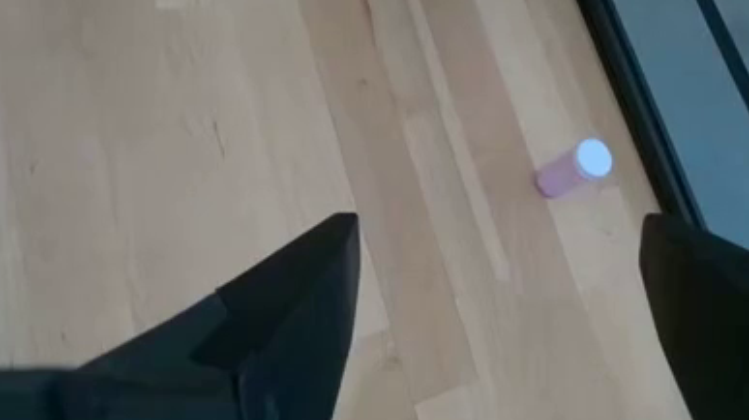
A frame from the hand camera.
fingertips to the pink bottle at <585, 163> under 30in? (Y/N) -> Y
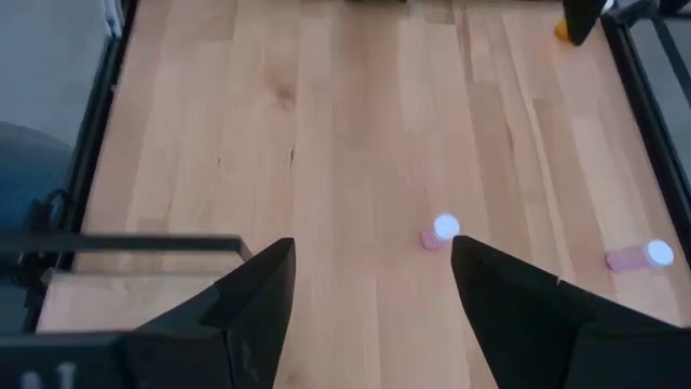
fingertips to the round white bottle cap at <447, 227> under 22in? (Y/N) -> Y
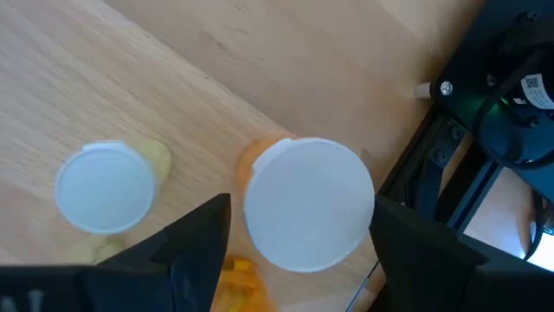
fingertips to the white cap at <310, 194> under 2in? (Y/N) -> Y
